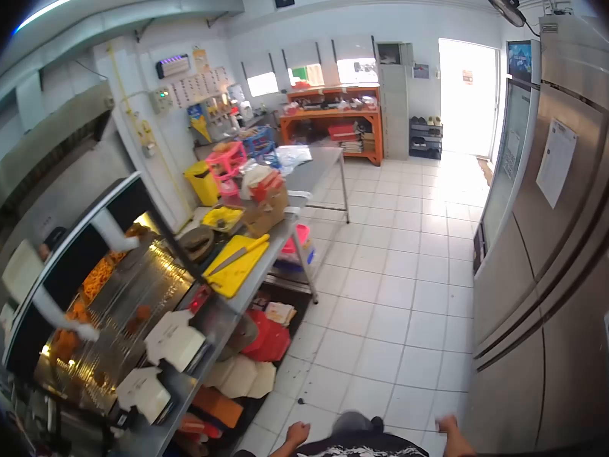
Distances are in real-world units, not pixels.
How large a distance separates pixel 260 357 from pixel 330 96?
3574 mm

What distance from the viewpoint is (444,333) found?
1368 millimetres

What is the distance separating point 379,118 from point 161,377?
3.497m

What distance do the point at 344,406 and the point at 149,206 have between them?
3.301 m

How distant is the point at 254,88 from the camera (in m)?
3.742

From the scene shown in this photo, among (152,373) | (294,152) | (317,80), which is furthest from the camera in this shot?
(317,80)

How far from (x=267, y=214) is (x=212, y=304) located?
0.532 meters

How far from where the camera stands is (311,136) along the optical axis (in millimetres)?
3601

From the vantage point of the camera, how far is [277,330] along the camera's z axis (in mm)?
1349

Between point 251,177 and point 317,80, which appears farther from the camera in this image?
point 317,80

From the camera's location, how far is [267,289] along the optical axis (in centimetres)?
177.1

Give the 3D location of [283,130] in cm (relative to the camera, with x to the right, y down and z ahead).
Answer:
(-36.9, -169.4, 379.3)

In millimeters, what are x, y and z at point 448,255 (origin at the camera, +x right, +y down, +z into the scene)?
(1382, 255, 1929)

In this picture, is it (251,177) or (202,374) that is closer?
(202,374)

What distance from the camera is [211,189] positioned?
3.137 meters

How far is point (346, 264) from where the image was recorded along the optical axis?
2086 millimetres

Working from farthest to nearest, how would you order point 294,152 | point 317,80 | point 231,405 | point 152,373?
1. point 317,80
2. point 294,152
3. point 231,405
4. point 152,373

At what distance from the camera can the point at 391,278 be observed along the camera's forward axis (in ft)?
6.337

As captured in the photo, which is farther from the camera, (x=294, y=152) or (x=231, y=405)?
(x=294, y=152)

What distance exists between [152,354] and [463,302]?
6.824 ft

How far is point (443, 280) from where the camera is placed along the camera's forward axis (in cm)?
173.7

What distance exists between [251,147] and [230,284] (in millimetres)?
1109

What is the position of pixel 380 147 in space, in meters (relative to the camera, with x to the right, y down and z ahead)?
(1.108, -1.194, 3.173)
